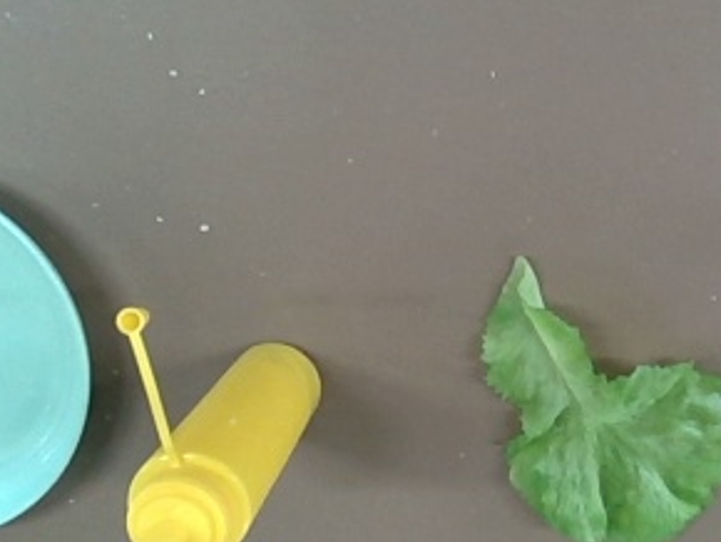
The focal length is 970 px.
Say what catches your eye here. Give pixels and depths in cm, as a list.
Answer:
- leaf (615, 428): 48.4 cm

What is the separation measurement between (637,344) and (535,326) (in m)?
0.06

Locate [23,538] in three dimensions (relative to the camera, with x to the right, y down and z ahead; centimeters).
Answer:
(-18.1, 14.7, 56.8)

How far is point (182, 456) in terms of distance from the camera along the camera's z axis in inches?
15.25

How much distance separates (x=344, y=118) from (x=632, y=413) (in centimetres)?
20.7

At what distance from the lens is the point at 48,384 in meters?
0.53

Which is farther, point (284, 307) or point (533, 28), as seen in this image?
point (284, 307)

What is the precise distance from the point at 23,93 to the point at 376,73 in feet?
0.57

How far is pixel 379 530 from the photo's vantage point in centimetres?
53.2

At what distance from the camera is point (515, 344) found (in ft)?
1.59

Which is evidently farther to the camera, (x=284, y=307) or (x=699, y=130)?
(x=284, y=307)

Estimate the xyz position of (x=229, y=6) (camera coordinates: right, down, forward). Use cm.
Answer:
(-6.0, -12.7, 47.7)

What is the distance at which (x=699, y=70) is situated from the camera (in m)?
0.45

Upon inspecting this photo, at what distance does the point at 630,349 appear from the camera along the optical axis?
48.4cm

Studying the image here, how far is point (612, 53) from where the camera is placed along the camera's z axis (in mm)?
451

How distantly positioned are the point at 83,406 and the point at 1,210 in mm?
107

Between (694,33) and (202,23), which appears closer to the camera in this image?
(694,33)

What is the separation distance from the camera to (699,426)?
0.48 metres
